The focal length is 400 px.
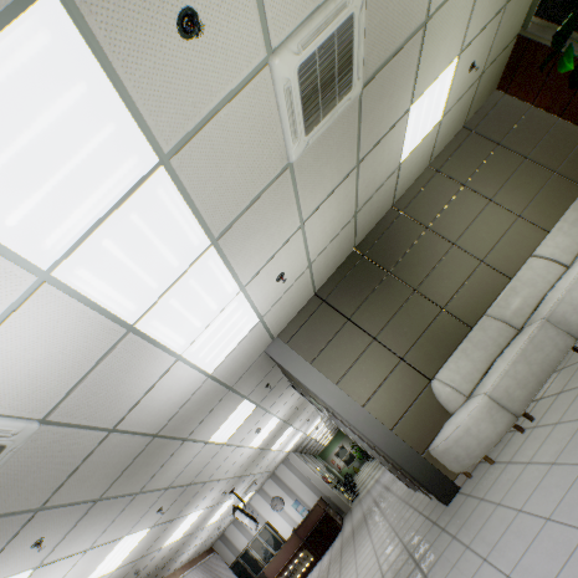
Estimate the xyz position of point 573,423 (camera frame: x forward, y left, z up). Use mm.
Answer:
(3546, -2590, -1234)

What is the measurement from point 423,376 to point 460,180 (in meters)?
3.40

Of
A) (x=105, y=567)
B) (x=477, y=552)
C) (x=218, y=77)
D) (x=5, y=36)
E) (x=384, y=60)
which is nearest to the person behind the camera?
(x=5, y=36)

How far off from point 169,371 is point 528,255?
5504 millimetres

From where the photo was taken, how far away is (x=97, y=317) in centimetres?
287

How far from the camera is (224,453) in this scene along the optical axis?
7964 mm

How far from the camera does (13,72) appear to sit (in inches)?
67.5

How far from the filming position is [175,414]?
16.2 feet

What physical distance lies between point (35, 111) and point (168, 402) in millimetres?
3461

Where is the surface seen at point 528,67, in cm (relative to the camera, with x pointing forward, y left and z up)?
(689, -388, 354)

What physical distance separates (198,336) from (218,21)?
2801 millimetres

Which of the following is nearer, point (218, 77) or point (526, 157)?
point (218, 77)

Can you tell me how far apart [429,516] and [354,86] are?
536 cm

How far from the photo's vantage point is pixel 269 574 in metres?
12.0

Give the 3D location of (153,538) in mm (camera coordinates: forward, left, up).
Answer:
(7661, 2790, -5145)

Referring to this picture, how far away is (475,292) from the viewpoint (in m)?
6.06

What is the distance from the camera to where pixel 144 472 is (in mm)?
5265

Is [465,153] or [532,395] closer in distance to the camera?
[532,395]

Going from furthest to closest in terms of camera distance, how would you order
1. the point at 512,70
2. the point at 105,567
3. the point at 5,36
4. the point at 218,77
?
the point at 512,70 → the point at 105,567 → the point at 218,77 → the point at 5,36

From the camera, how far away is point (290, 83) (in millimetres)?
3010

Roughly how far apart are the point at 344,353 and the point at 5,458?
4305 mm

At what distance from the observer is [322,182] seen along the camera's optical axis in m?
4.39

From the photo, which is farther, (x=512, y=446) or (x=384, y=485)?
(x=384, y=485)
